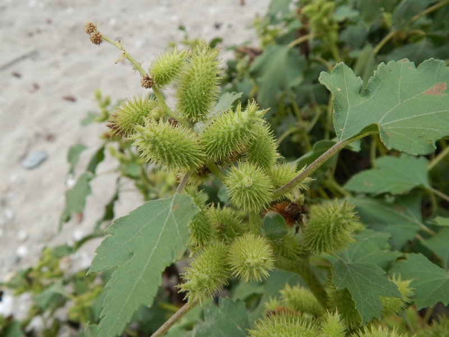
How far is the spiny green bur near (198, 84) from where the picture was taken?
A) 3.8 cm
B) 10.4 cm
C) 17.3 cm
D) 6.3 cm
C
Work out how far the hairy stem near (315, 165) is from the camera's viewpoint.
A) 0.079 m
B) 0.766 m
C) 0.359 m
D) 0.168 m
D
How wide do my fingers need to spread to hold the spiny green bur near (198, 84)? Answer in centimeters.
1.3 cm
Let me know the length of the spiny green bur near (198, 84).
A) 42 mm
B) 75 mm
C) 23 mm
C
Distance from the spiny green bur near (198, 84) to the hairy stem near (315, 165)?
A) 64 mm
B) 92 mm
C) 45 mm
C
